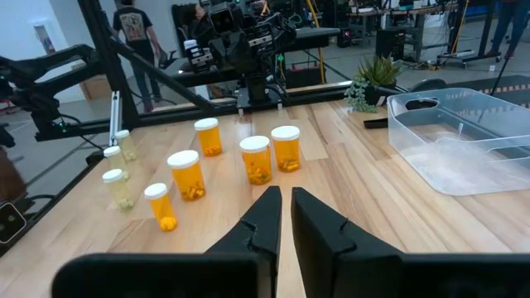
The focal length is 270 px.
Q1. Is the small white cap near [183, 160] further left than the gripper is?
A1. Yes

Q2. The small orange bottle near [155, 193] sideways from the fingers: how far? A rough figure will do.
A2. Probably 144 mm to the left.

Q3. How far is the small white cap near [183, 160] in front of your fingers, counting only the gripper's forward direction? A rough figure will do.
A3. Approximately 260 mm.

Q4. How far ahead of the fingertips, in the direction they point, is the small orange bottle near [155, 193]? A rough figure will do.
A4. About 190 mm along the axis.

